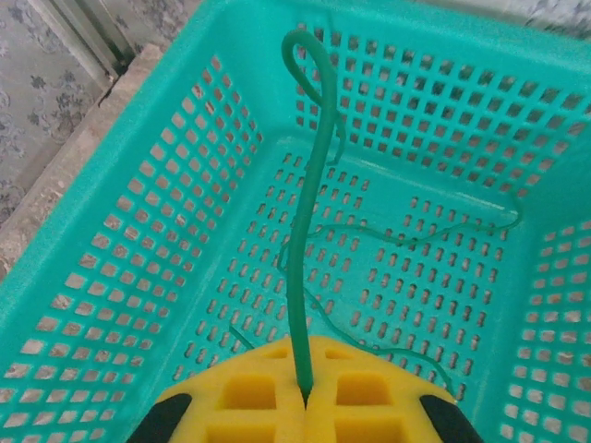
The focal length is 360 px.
the surface at (404, 245) → the surface at (85, 92) length: 347 millimetres
the surface at (342, 336) vs the surface at (154, 44) nearer: the surface at (342, 336)
farther of the surface at (502, 190) and the surface at (85, 92): the surface at (85, 92)
depth reading for the surface at (324, 208): 259 millimetres
